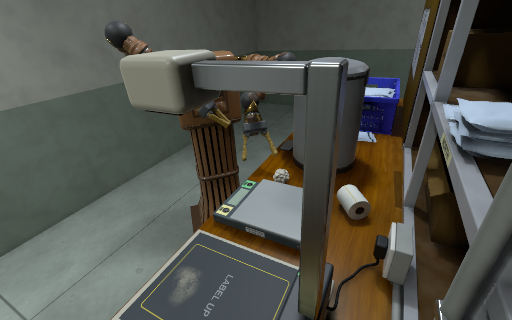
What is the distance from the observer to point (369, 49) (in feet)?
12.100

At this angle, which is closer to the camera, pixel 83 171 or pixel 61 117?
pixel 61 117

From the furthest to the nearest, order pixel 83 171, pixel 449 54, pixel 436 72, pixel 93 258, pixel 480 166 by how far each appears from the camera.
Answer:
pixel 83 171, pixel 93 258, pixel 436 72, pixel 449 54, pixel 480 166

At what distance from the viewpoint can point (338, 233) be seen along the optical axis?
66.4cm

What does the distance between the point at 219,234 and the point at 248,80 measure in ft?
1.741

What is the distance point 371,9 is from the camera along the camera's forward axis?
3470mm

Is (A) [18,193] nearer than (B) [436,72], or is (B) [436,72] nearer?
(B) [436,72]

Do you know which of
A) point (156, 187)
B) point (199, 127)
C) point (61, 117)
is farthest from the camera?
point (156, 187)

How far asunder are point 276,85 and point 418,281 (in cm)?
52.4

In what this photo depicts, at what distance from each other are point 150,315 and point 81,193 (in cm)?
216.6

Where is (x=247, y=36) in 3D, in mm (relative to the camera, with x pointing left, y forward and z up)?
(141, 4111, 2047)

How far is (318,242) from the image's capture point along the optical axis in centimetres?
29.7

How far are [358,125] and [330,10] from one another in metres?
3.608

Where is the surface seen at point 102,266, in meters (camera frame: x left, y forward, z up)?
(1.022, 1.651, -0.709)

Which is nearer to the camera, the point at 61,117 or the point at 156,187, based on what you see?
the point at 61,117

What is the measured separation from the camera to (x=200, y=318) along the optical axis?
47.3cm

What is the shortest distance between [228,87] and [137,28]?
2673 millimetres

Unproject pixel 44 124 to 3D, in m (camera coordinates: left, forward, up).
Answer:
(1.587, 1.861, 0.266)

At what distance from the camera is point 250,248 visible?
0.635m

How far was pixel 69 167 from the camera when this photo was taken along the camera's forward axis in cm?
206.6

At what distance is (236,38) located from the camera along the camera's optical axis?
12.619 ft

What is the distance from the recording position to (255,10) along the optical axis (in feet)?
13.738

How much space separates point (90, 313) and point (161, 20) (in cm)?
262.1
